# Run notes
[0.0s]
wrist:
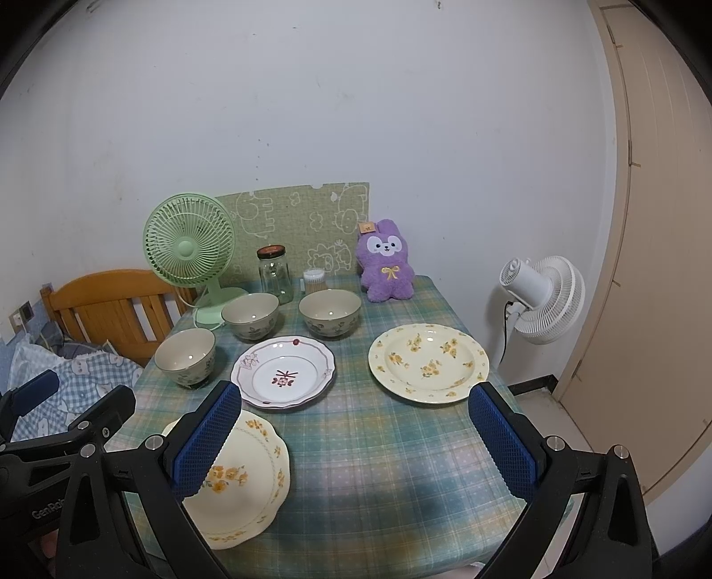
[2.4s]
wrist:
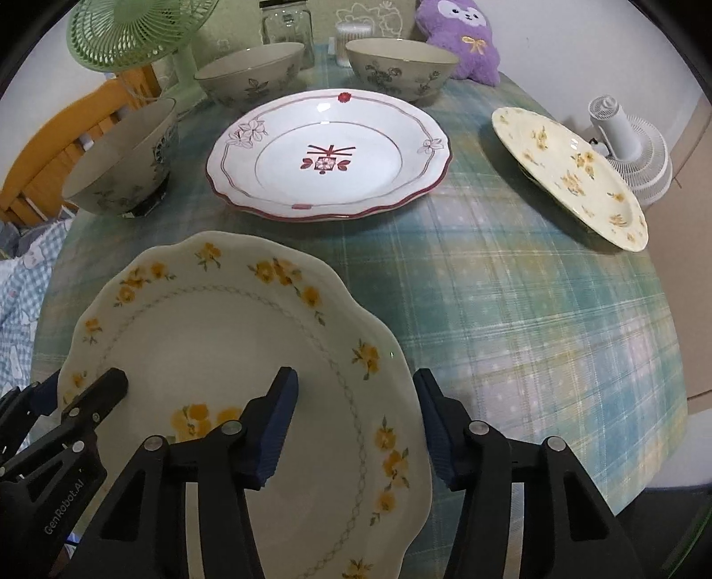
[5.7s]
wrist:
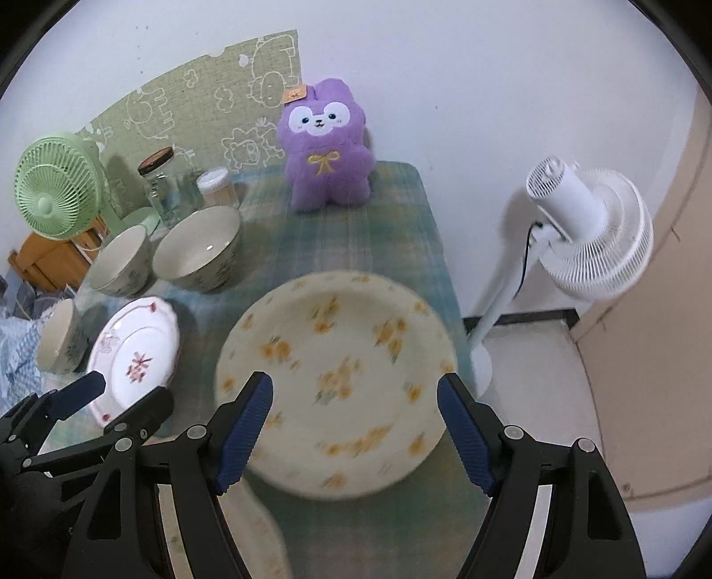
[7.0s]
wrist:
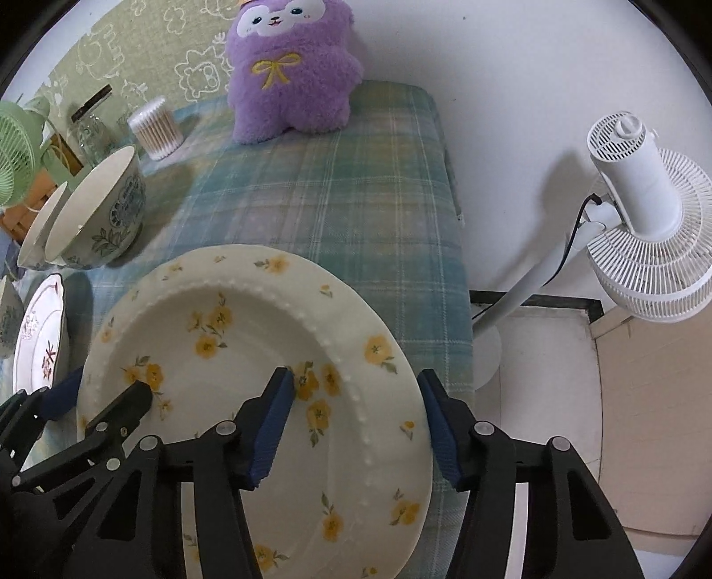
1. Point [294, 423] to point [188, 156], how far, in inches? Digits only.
11.7
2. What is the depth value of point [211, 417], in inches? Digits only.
4.8
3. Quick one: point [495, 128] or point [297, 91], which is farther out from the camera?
point [495, 128]
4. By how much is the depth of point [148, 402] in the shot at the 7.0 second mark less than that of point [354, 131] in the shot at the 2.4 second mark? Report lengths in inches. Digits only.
3.4
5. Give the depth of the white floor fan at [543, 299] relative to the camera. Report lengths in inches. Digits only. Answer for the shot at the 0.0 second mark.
26.1
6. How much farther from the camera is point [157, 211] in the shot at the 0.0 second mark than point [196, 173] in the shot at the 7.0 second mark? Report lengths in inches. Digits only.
8.3
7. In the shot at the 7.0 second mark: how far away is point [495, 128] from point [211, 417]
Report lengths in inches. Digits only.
18.9
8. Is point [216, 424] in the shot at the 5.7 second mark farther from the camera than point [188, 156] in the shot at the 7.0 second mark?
nope
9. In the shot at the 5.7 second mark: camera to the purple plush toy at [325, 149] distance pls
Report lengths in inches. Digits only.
13.1
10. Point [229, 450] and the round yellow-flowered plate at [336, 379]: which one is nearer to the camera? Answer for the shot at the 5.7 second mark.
point [229, 450]
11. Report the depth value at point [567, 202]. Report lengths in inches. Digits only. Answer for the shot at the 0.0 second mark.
28.6
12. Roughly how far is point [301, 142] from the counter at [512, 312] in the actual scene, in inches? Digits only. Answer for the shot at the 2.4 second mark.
8.1
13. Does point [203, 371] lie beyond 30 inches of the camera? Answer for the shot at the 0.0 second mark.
nope
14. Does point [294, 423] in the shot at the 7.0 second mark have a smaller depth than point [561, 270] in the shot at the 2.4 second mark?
yep
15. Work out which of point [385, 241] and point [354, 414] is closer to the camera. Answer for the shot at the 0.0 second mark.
point [354, 414]
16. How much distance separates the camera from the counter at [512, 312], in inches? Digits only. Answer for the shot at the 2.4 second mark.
5.8
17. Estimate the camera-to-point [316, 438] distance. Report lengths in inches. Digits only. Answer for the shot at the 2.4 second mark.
4.4
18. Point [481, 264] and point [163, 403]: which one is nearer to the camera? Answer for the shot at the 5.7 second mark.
point [163, 403]
